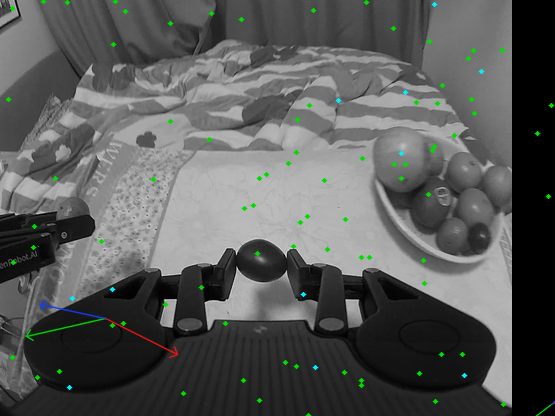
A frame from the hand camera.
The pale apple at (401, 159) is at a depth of 19.9 centimetres.
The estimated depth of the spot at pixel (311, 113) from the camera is 58.9 centimetres.
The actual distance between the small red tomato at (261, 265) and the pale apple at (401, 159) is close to 17.2 centimetres.
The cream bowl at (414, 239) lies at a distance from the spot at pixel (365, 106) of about 62.7 centimetres.
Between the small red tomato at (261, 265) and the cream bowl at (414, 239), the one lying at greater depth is the cream bowl.
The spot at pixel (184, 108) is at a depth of 77.7 centimetres.
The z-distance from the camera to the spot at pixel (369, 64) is 80.1 centimetres.
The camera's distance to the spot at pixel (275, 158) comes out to 32.9 centimetres.
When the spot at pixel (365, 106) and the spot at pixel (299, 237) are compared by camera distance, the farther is the spot at pixel (365, 106).
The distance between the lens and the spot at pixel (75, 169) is 68.6 centimetres.
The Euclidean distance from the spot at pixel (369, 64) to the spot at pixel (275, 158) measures 83.9 centimetres.
